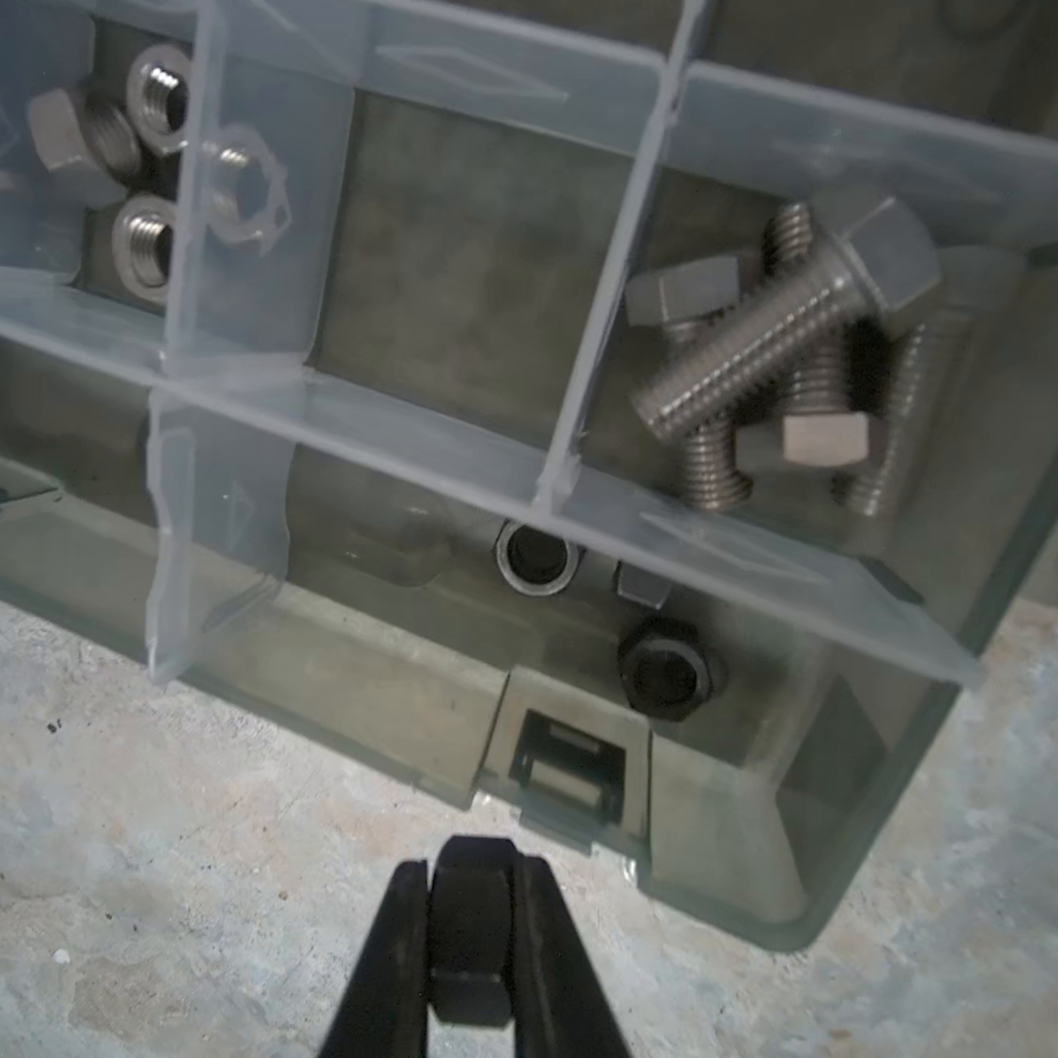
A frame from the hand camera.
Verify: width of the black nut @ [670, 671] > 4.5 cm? Nope.
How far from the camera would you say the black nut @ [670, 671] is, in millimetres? It's 164 mm away.
